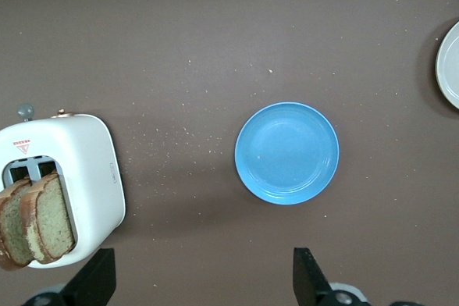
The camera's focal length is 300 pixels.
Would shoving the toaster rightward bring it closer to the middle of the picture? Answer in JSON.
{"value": "yes"}
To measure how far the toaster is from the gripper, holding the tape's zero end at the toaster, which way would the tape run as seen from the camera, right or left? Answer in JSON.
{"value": "right"}
